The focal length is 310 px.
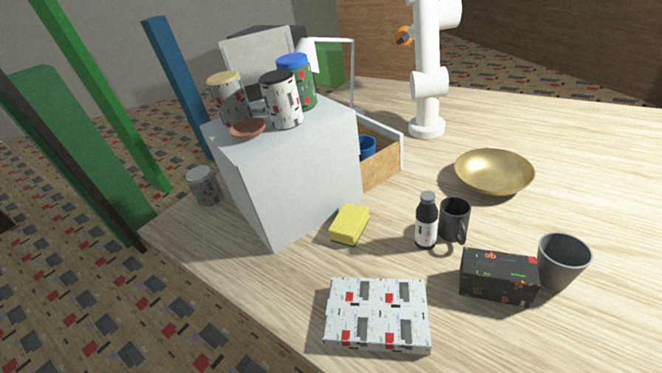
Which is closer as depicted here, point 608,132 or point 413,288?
point 413,288

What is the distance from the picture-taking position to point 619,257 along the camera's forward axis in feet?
2.075

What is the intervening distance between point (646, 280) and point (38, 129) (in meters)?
1.944

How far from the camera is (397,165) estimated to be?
36.32 inches

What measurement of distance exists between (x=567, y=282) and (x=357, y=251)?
0.407 m

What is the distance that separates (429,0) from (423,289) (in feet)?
2.573

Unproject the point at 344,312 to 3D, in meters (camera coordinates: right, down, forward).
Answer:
(0.026, 0.239, 0.597)

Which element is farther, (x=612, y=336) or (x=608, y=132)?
(x=608, y=132)

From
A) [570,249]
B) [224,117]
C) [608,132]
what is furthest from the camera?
[608,132]

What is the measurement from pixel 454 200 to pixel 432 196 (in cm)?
11.5

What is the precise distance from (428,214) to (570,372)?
0.333 metres

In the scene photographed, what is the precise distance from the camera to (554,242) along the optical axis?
606mm

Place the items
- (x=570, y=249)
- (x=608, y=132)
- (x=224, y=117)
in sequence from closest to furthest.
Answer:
1. (x=570, y=249)
2. (x=224, y=117)
3. (x=608, y=132)

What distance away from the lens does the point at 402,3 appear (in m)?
2.134

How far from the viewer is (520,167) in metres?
0.841

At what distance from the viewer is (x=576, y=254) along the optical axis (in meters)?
0.587

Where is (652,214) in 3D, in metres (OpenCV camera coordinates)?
(0.715, 0.062, 0.698)

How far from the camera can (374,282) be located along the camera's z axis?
637mm

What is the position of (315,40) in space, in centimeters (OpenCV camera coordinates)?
(-4.8, -45.9, 98.8)

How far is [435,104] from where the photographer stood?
1010 millimetres

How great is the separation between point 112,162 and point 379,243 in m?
1.560

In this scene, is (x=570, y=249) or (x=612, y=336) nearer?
(x=612, y=336)

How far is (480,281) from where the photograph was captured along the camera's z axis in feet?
1.891
